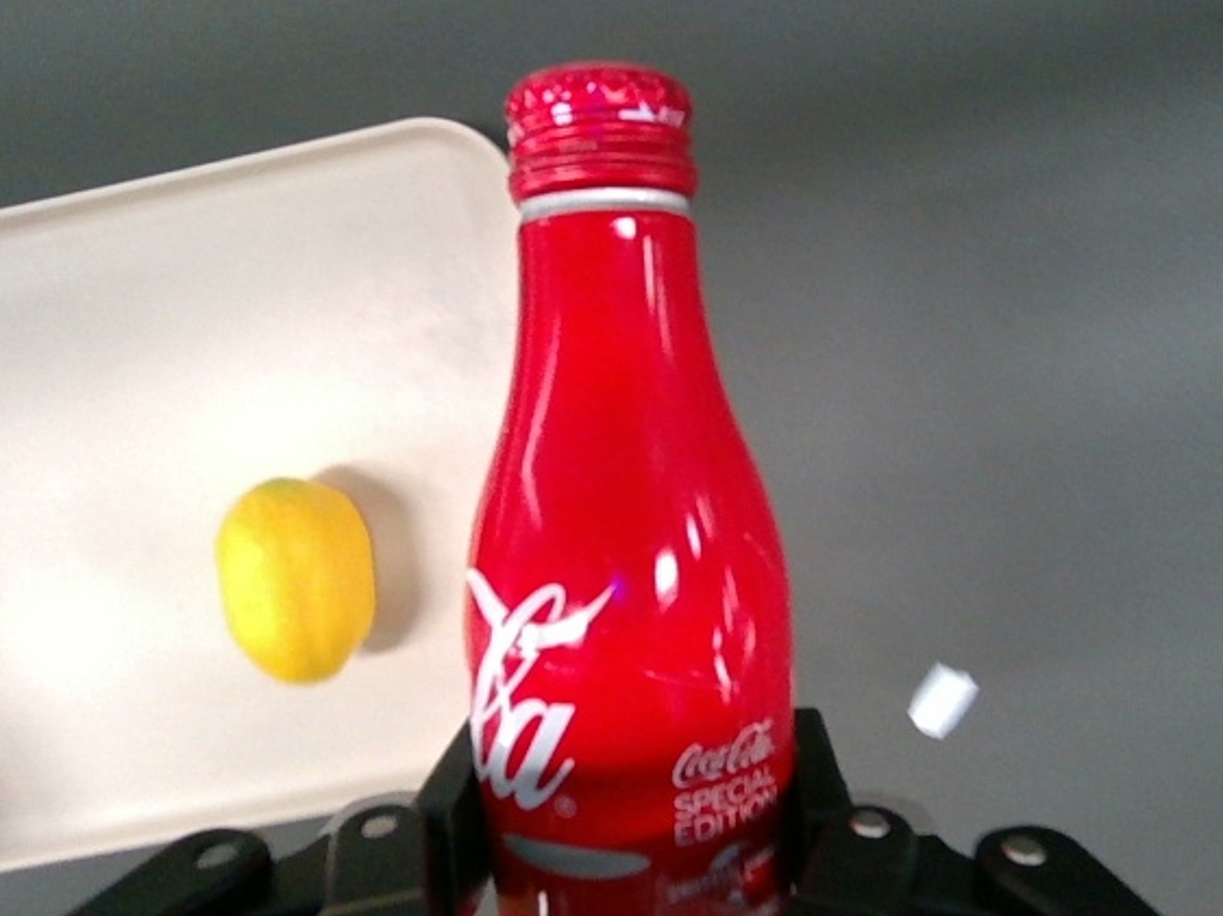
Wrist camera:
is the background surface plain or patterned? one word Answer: plain
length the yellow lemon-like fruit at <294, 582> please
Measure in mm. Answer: ~77 mm
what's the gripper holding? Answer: a Coca-Cola bottle
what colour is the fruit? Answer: yellow
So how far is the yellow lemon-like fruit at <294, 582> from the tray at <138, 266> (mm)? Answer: ~139 mm
